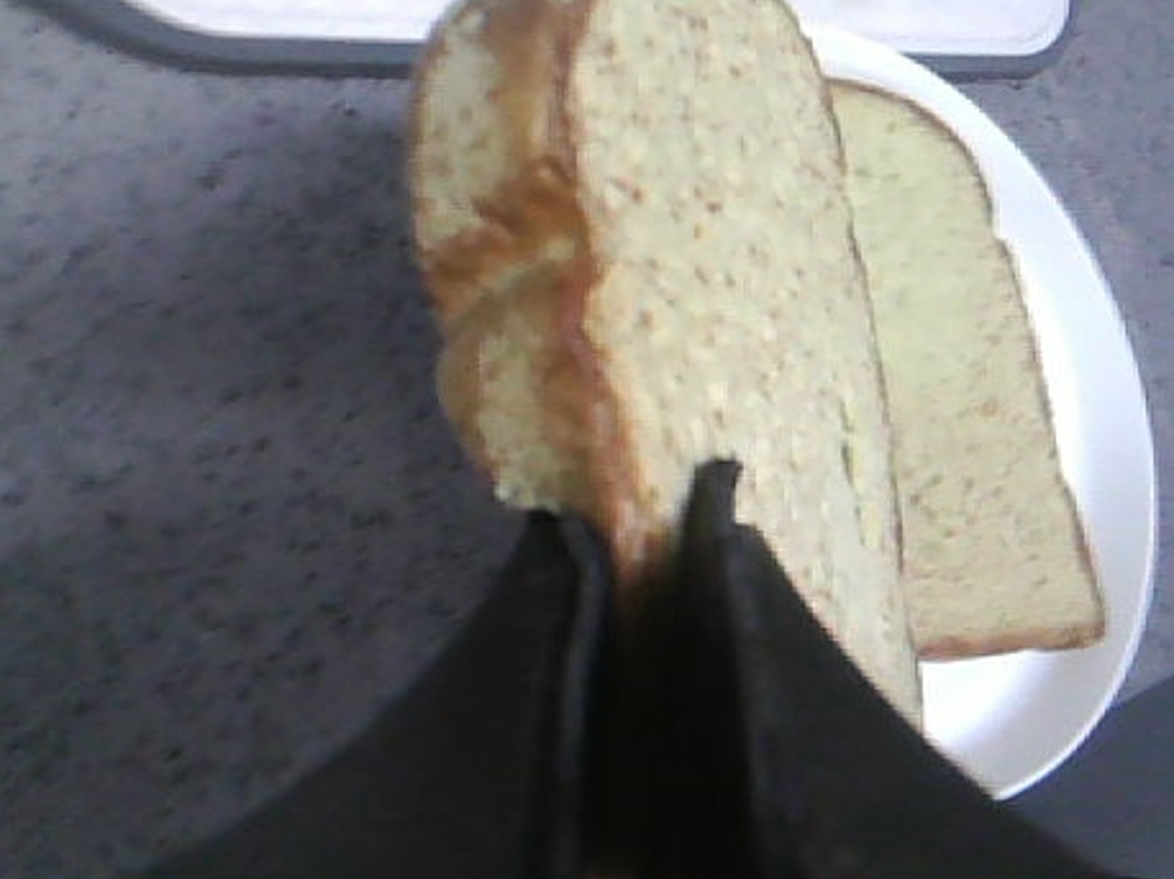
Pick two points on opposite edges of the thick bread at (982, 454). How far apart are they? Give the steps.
True size ~ 13.2 cm
Opposite edges: (934, 121), (1011, 648)
Apparent size = sqrt((1011 - 934)**2 + (648 - 121)**2) = 533 px
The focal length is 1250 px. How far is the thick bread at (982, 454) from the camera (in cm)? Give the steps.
Distance from the camera = focal length * true size / apparent size = 1250 * 13.2 / 533 = 31.0 cm
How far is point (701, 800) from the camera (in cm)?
9.6
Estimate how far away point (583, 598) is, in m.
0.101
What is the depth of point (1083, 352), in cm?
34.9
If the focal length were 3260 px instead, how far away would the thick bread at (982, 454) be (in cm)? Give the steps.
Distance from the camera = focal length * true size / apparent size = 3260 * 13.2 / 533 = 80.7 cm
